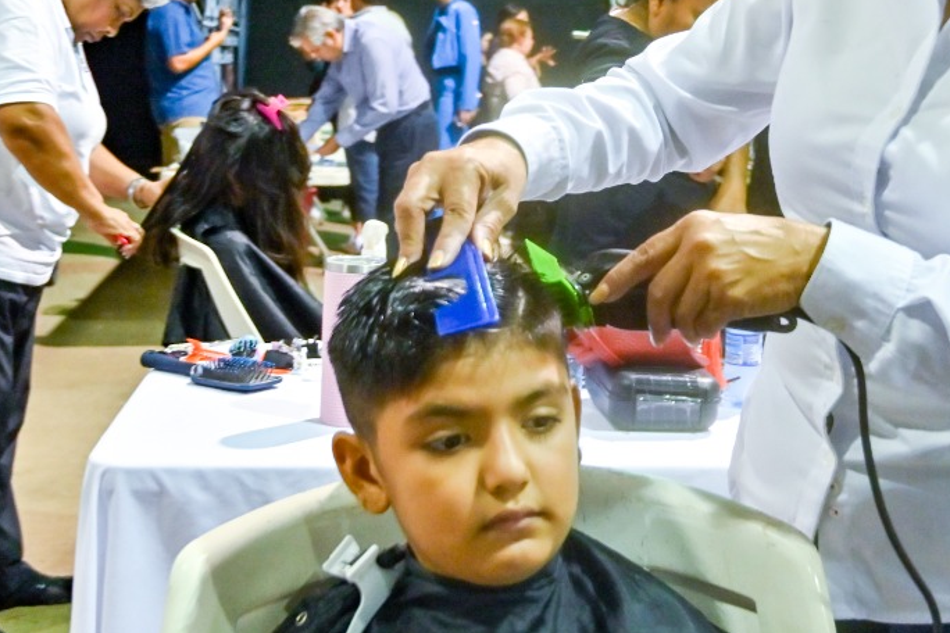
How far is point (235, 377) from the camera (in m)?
2.24
